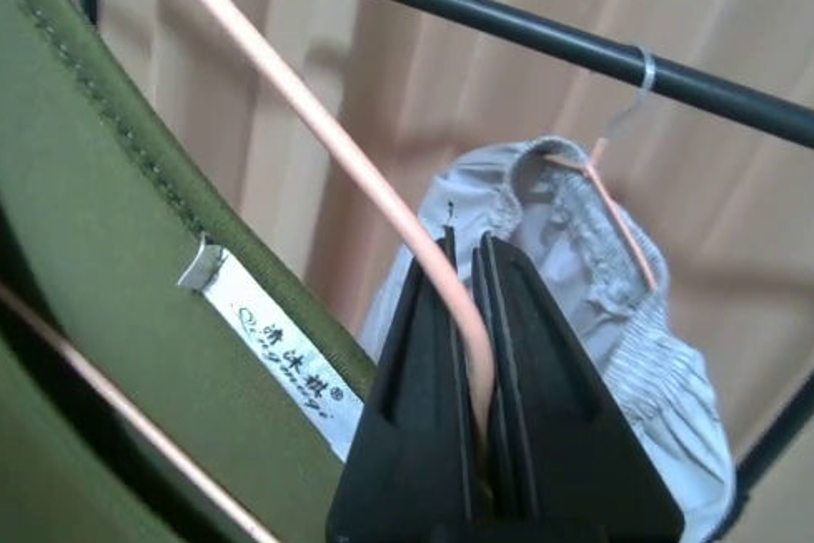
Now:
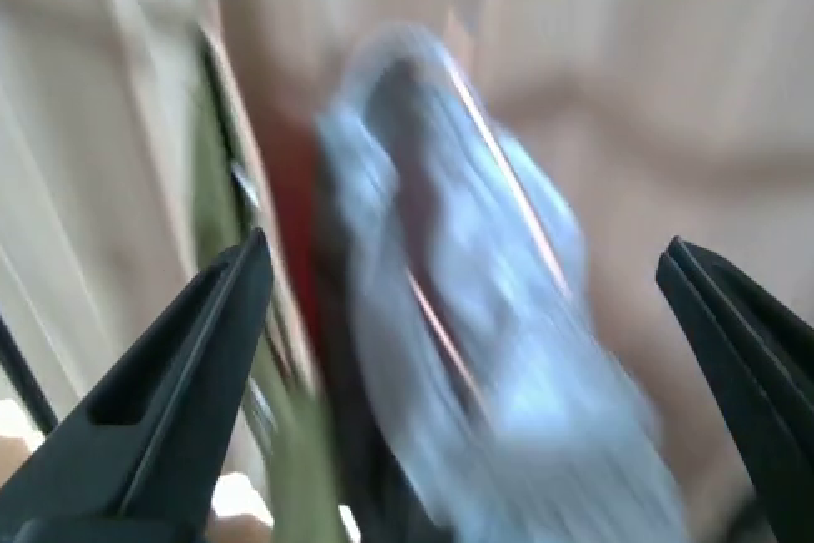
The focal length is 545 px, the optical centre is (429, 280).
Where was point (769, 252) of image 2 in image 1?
[722, 343]
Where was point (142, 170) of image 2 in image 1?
[238, 186]
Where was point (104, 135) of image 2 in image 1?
[218, 152]
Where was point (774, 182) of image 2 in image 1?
[731, 292]
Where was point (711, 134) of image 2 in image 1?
[693, 250]
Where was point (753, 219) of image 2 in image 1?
[713, 316]
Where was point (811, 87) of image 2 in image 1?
[762, 231]
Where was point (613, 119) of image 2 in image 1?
hidden
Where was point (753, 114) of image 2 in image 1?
[723, 242]
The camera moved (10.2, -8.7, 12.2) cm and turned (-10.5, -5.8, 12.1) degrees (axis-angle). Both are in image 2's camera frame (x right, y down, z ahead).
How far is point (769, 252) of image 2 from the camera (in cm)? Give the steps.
In image 1: (722, 343)
Lens distortion: small
Without the rotation = (722, 343) rotated by (10.5, 5.8, -12.1) degrees = (796, 171)
Shift in y = 171 - 252 = -81 px
Pixels from centre = 171 - 280 = -109 px
Depth = (focal length * move down - pixels from centre * move ahead) / shift = (545 * (-8.7) - (-109) * 12.2) / (-81) = (-4741.5 - (-1329.8)) / (-81) = -3411.7 / (-81) = 42.1 cm
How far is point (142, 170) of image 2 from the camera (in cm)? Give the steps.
In image 1: (238, 186)
Lens distortion: small
Without the rotation = (238, 186) rotated by (10.5, 5.8, -12.1) degrees = (265, 122)
Shift in x = 265 - 142 = 123 px
Pixels from centre = 265 - 429 = -164 px
Depth = (focal length * move right - pixels from centre * move ahead) / shift = (545 * 10.2 - (-164) * 12.2) / 123 = (5559 - (-2000.8)) / 123 = 7559.8 / 123 = 61.5 cm
